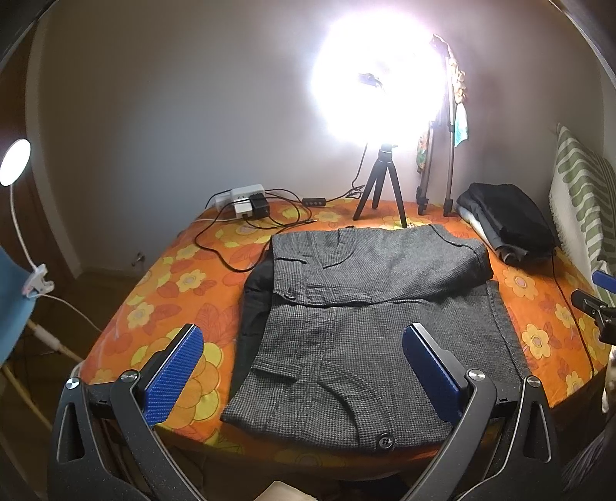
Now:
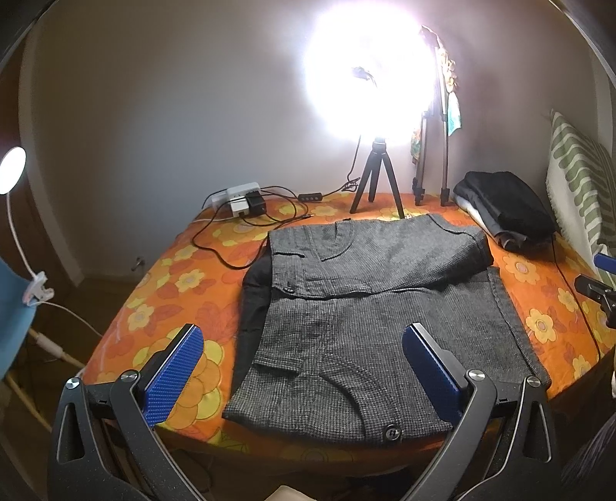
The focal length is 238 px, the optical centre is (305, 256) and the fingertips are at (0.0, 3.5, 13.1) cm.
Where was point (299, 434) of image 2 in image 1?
[295, 440]
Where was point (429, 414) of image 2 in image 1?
[422, 425]
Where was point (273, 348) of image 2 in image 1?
[273, 354]
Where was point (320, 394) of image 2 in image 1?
[317, 400]
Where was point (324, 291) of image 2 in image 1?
[325, 299]
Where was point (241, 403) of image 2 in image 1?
[239, 407]
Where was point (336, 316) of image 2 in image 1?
[336, 325]
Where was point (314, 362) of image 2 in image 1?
[312, 369]
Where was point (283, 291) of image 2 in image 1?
[284, 297]
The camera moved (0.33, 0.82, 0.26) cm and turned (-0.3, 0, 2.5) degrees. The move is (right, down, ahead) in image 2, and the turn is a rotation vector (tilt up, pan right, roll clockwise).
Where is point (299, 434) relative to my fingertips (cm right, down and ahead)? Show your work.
Same point in image 1: (295, 440)
Lens distortion: too large to triangulate
Depth ≈ 16.4 cm
Right of the camera ≈ -0.5 cm
Down from the camera ≈ 15.5 cm
Offset = (right, down, depth) − fingertips = (-0.5, 15.5, 16.4) − (0.0, 3.5, 13.1) = (-0.5, 12.0, 3.3) cm
Is that point where the fingertips would close? no
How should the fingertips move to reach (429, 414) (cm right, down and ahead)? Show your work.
Same point in image 1: (422, 425)
Lens distortion: too large to triangulate
Depth ≈ 16.3 cm
Right of the camera ≈ 11.6 cm
Down from the camera ≈ 14.8 cm
Offset = (right, down, depth) − fingertips = (11.6, 14.8, 16.3) − (0.0, 3.5, 13.1) = (11.6, 11.3, 3.2) cm
Is that point where the fingertips would close? no
